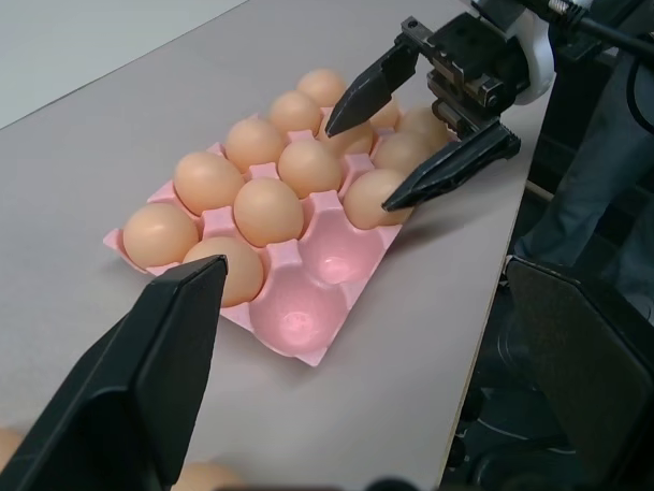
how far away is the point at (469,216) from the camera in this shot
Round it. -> Depth: 31cm.
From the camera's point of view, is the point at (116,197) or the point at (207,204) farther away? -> I'd go with the point at (116,197).
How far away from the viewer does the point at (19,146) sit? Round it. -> It's about 30cm away.
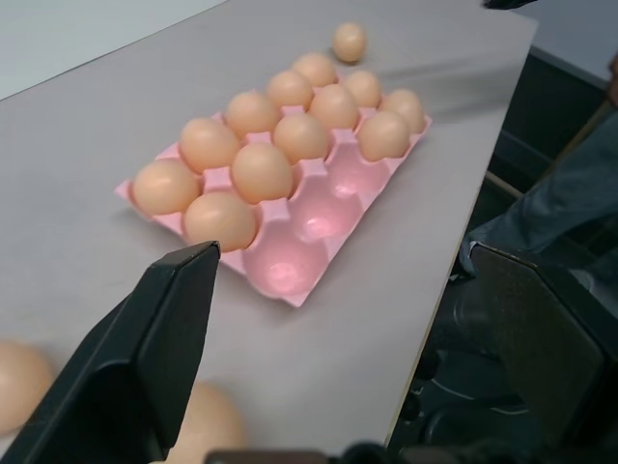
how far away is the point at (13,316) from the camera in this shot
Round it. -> Depth: 20cm.
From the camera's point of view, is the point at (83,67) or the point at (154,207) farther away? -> I'd go with the point at (83,67).
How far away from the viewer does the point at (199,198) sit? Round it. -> It's about 21cm away.
